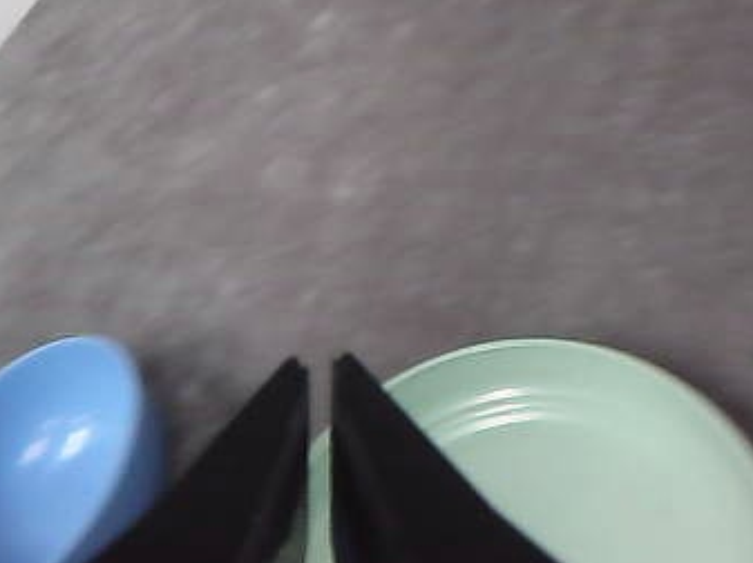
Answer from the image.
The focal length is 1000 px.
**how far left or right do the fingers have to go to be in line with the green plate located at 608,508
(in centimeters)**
Around 10 centimeters to the right.

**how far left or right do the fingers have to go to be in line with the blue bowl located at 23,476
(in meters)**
My estimate is 0.15 meters to the left.

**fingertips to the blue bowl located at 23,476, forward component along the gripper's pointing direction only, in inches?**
13 inches ahead.

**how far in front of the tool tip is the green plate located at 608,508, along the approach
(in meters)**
About 0.18 meters along the axis.

